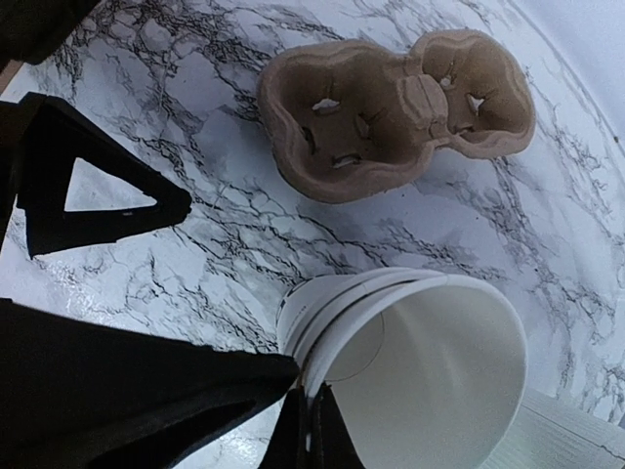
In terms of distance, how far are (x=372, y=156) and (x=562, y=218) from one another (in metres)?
0.214

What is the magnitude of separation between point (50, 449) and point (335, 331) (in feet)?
0.263

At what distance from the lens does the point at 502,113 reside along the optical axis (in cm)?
23.7

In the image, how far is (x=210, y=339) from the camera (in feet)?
0.731

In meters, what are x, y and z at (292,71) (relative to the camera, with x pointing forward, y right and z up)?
(0.199, -0.008, 0.102)

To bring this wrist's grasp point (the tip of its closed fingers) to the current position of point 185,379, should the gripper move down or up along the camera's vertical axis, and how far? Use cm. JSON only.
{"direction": "up", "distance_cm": 2.8}

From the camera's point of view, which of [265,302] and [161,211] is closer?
[161,211]

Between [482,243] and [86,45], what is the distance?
1.256 feet

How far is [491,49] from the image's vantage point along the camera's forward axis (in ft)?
0.716

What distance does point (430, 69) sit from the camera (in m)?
0.235

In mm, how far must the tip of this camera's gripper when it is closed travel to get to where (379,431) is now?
69

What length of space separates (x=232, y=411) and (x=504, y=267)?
262 millimetres

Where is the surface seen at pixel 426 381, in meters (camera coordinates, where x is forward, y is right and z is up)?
(0.144, 0.059, -0.072)

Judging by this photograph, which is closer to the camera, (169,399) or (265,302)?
(169,399)

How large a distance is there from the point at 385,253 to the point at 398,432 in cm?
13.5

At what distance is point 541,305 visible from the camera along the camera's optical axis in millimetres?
260

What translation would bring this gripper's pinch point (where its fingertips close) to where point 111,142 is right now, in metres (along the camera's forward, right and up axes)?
(0.024, -0.079, 0.088)

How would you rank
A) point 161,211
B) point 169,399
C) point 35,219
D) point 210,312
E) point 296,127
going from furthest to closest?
point 210,312 > point 296,127 > point 161,211 > point 35,219 > point 169,399

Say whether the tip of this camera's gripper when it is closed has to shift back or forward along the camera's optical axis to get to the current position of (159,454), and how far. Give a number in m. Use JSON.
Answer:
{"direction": "back", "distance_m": 0.031}

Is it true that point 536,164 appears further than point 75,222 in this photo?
Yes

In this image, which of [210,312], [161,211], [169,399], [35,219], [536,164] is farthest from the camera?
[536,164]

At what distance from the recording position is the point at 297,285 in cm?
23.3

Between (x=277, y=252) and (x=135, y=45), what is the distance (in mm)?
209

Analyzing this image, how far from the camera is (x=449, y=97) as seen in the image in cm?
25.1

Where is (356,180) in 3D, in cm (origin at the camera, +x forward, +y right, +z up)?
(19.5, 3.1, 3.0)

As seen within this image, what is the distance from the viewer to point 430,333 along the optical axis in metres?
0.147

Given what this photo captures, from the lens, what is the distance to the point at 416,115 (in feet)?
0.665
